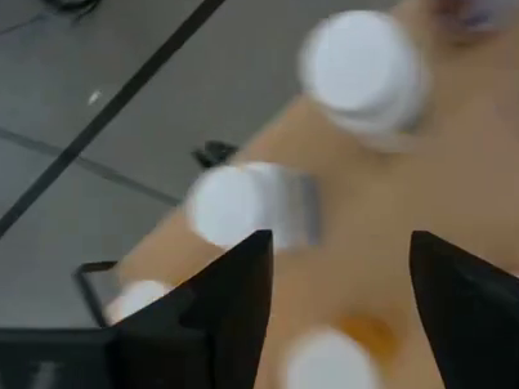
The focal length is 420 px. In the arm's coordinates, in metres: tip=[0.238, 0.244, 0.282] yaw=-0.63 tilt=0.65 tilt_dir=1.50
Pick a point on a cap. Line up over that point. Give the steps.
Cap: at (331, 371)
Where the gripper would land: (421, 257)
Offset right in the image: about -0.034 m
Offset up in the image: about -0.051 m
Image right, in the arm's axes = (cos(yaw), sin(yaw)) = (cos(-0.63), sin(-0.63)) = (0.808, -0.589)
Image up, in the arm's axes = (-sin(yaw), cos(yaw)) = (0.589, 0.808)
Move = offset right * image right + offset up * image up = -0.034 * (0.808, -0.589) + (-0.051) * (0.589, 0.808) = (-0.058, -0.021) m
Goal = tip + move = (0.238, 0.244) + (-0.058, -0.021) = (0.180, 0.223) m
Length of the move = sqrt((-0.058)^2 + (-0.021)^2) = 0.062 m
Lined up before the move (within 0.02 m)? 0.062 >= 0.02, so no
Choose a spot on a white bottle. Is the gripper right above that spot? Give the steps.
White bottle: at (363, 76)
Where the gripper would land: (421, 257)
Offset right in the image: about -0.006 m
Offset up in the image: about 0.070 m
Image right, in the arm's axes = (cos(yaw), sin(yaw)) = (cos(-0.63), sin(-0.63)) = (0.808, -0.589)
Image up, in the arm's axes = (-sin(yaw), cos(yaw)) = (0.589, 0.808)
Move = offset right * image right + offset up * image up = -0.006 * (0.808, -0.589) + 0.070 * (0.589, 0.808) = (0.036, 0.060) m
Goal = tip + move = (0.238, 0.244) + (0.036, 0.060) = (0.274, 0.304) m
Length of the move = sqrt(0.036^2 + 0.060^2) = 0.070 m
Lined up (within 0.02 m)? 0.070 >= 0.02, so no
